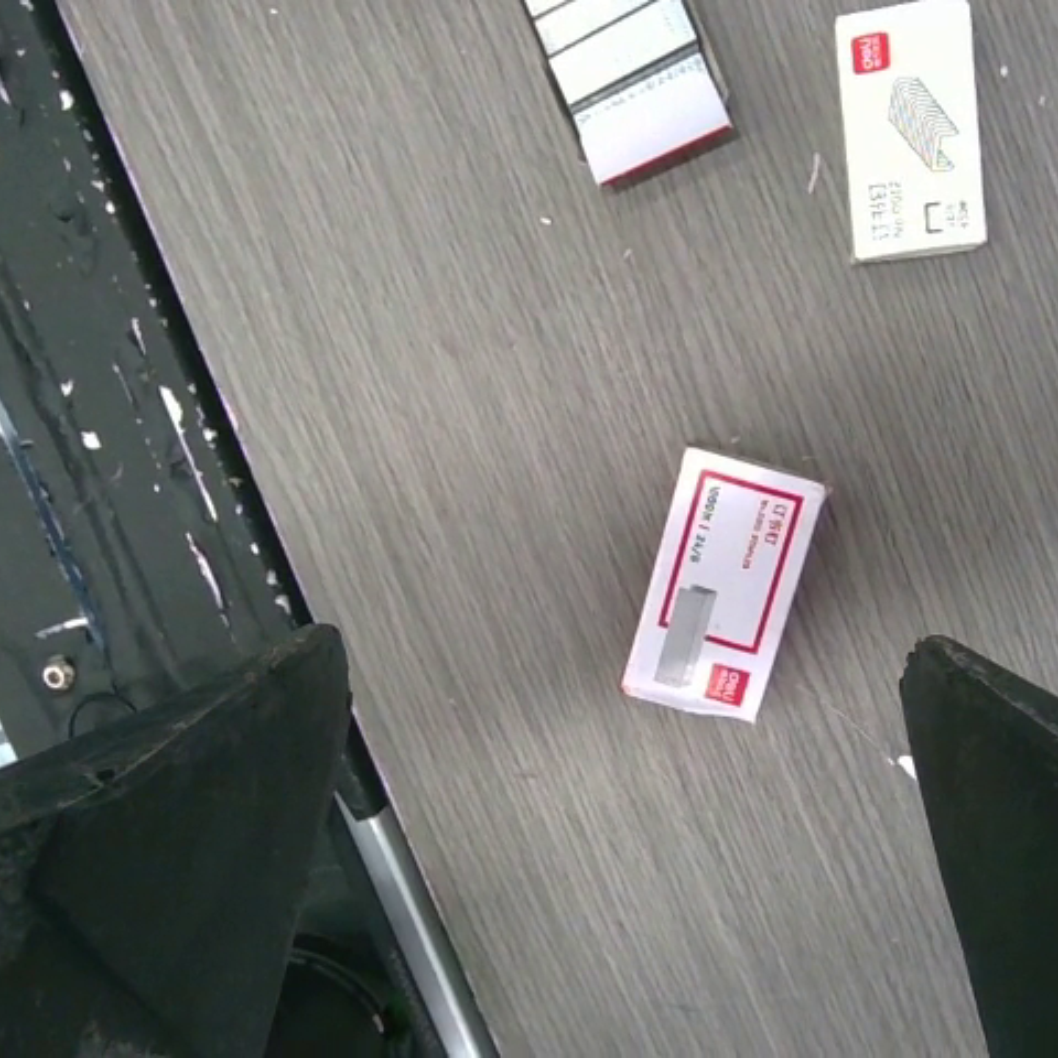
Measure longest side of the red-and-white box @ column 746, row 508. 6.6 cm
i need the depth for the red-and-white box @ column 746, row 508 24.1 cm
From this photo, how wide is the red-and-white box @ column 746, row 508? 3.5 cm
